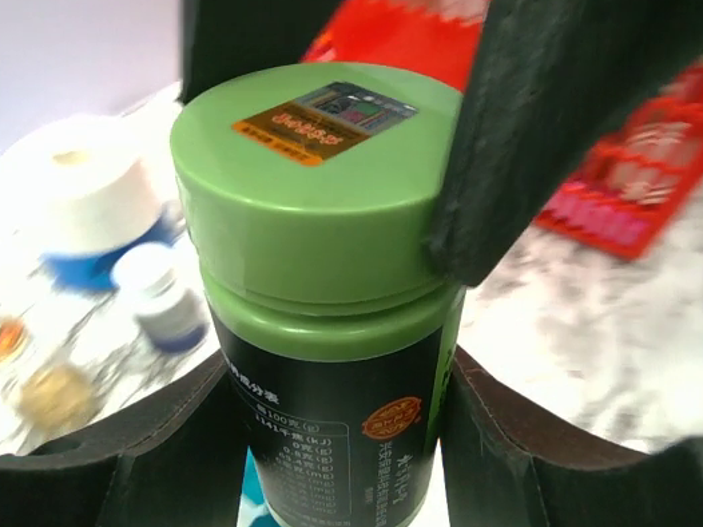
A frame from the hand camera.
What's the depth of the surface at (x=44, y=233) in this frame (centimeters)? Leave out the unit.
42.4
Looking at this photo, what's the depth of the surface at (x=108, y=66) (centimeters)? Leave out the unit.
63.3
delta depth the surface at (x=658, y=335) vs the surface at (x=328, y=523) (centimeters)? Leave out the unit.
29.8
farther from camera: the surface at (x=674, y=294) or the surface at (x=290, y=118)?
surface at (x=674, y=294)
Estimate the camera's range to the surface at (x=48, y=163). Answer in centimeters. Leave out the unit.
42.6
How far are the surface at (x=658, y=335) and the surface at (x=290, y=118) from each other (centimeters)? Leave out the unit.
43.4
